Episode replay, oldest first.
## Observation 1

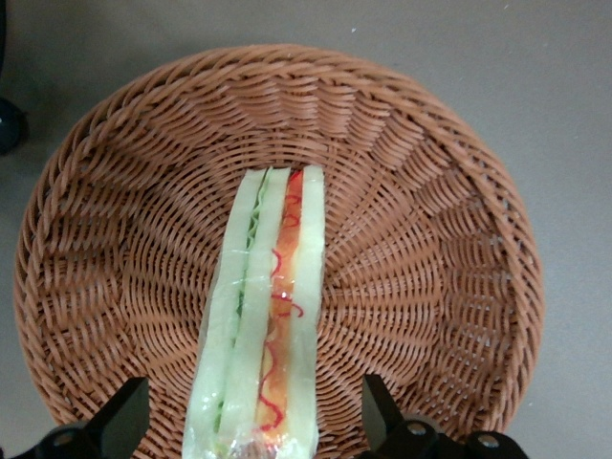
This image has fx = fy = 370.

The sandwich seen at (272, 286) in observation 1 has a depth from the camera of 17.3 centimeters.
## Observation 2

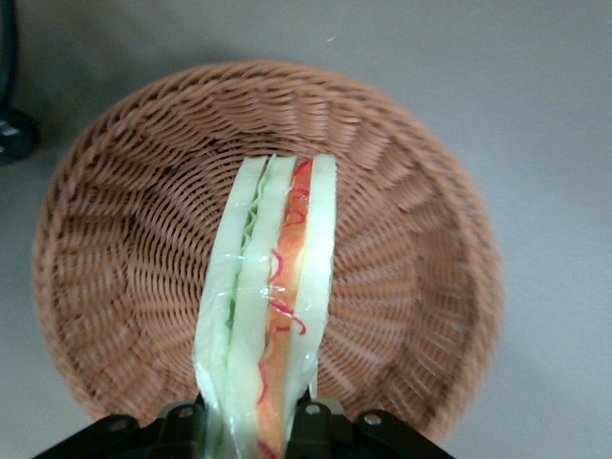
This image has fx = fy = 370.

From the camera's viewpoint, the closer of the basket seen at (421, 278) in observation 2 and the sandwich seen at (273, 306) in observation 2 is the sandwich.
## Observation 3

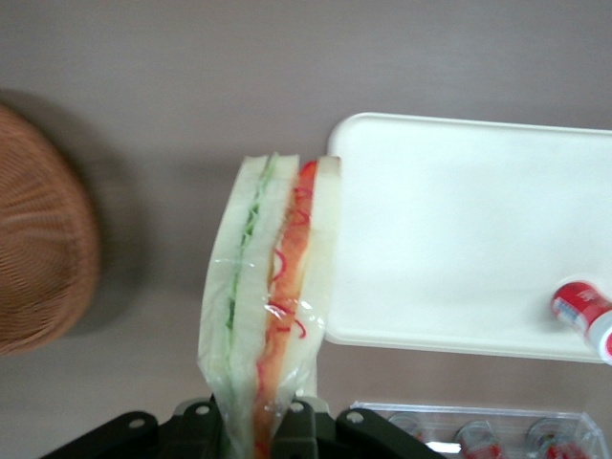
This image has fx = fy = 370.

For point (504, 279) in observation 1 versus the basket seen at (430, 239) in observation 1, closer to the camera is point (504, 279) in observation 1.
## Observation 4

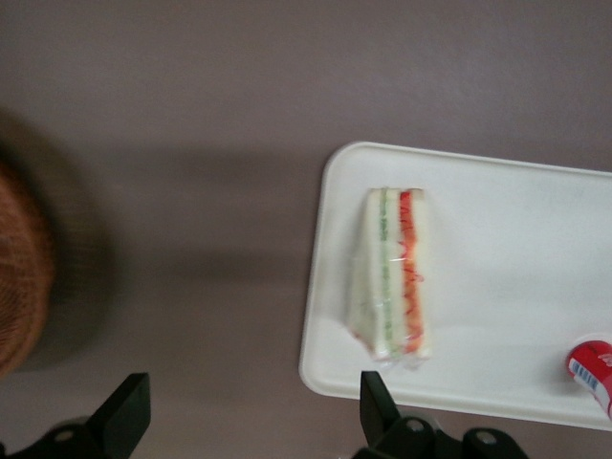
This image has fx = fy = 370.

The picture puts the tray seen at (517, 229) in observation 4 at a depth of 34.2 centimeters.
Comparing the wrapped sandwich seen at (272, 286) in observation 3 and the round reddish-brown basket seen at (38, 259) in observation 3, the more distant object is the round reddish-brown basket.
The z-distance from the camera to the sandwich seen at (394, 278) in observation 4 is 32.7 centimeters.
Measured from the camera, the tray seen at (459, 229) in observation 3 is 40.4 centimeters away.
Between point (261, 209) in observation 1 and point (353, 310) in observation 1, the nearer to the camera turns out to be point (261, 209) in observation 1.
